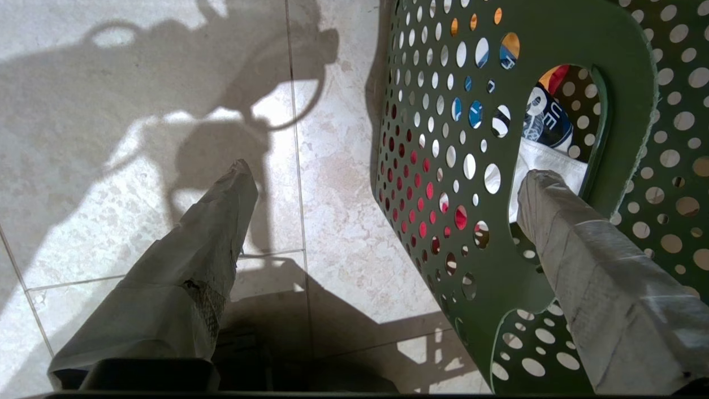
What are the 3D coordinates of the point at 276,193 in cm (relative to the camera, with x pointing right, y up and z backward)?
(-11.0, 1.0, -51.9)

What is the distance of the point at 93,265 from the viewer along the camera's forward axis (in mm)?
462

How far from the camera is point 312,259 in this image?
1.872 feet

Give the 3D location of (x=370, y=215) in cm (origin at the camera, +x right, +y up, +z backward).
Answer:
(2.5, -2.4, -58.5)

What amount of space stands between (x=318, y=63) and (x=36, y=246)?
0.409 m

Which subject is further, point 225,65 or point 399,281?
point 399,281

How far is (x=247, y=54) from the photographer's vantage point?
1.489ft

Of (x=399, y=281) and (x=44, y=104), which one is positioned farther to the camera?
(x=399, y=281)

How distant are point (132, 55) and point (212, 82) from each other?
0.087 m

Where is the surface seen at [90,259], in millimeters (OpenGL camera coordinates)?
(-333, -75, -459)

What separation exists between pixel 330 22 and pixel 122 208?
352mm

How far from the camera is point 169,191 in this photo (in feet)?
1.539

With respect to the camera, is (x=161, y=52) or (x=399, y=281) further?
(x=399, y=281)

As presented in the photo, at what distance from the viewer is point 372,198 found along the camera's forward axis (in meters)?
0.573

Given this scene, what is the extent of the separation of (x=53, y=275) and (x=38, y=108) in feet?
0.663

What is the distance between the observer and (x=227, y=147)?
0.477 metres

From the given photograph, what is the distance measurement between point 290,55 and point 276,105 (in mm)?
66

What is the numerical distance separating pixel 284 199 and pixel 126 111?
21.8 cm

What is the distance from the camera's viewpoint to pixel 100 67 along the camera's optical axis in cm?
40.5

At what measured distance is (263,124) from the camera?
48.4 cm

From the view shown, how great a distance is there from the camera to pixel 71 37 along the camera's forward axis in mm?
389
